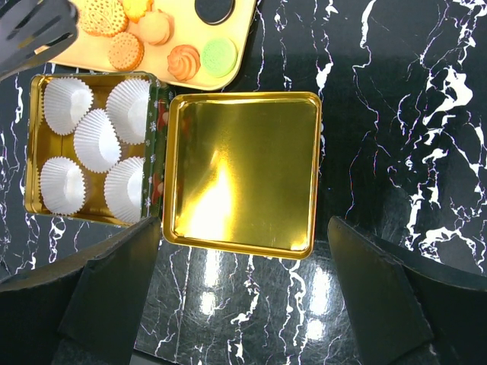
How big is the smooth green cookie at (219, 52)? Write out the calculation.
Physical span ≈ 4.3 cm
Edge pixels: (219, 39), (219, 77)
Span in the image = 77 - 39 = 38 px
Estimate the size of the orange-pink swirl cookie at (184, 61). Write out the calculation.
Physical span ≈ 4.1 cm
Edge pixels: (172, 75), (196, 48)
Span in the image = √((196 - 172)² + (75 - 48)²) = 36 px
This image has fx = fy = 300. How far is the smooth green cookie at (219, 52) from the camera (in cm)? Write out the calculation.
Depth = focal length · physical span / span in the image = 300 · 4.3 / 38 = 33.9 cm
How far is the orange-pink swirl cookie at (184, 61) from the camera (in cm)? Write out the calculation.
Depth = focal length · physical span / span in the image = 300 · 4.1 / 36 = 34.2 cm
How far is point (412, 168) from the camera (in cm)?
29.1
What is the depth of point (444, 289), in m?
0.063
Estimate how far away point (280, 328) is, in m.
0.330
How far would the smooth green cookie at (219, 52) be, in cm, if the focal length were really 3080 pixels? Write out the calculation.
Depth = focal length · physical span / span in the image = 3080 · 4.3 / 38 = 348.5 cm
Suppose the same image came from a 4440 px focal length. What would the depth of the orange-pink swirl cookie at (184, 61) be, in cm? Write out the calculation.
Depth = focal length · physical span / span in the image = 4440 · 4.1 / 36 = 505.7 cm
